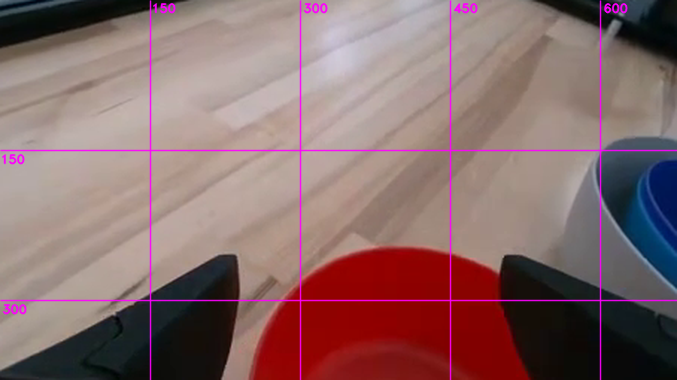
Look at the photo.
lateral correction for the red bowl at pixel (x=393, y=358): right
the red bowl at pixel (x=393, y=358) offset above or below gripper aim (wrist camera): 74 mm down
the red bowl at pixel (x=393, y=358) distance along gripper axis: 66 mm
